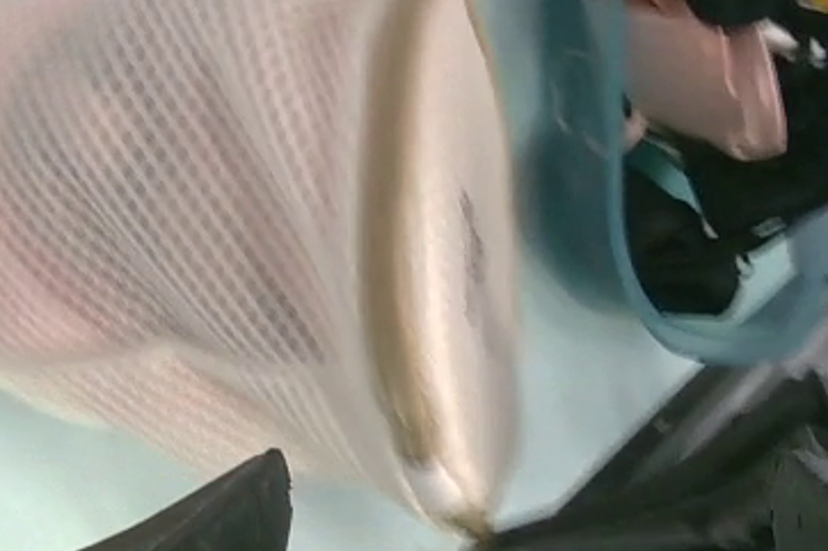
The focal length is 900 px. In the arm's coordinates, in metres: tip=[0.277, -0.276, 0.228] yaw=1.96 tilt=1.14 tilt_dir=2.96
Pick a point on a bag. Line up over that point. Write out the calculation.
Bag: at (213, 252)
Spot straight below the gripper: (67, 426)
Offset right in the image ~ 0.005 m
Offset up in the image ~ 0.047 m
Image right, in the arm's axes = (cos(yaw), sin(yaw)) = (cos(1.96), sin(1.96)) = (-0.379, 0.925)
Image up, in the arm's axes = (-sin(yaw), cos(yaw)) = (-0.925, -0.379)
Move = offset right * image right + offset up * image up = 0.005 * (-0.379, 0.925) + 0.047 * (-0.925, -0.379) = (-0.045, -0.013) m
Target = tip + move = (0.277, -0.276) + (-0.045, -0.013) = (0.232, -0.289) m
Length of the move = sqrt((-0.045)**2 + (-0.013)**2) = 0.047 m
Lined up to begin with (within 0.02 m)? 0.047 >= 0.02, so no
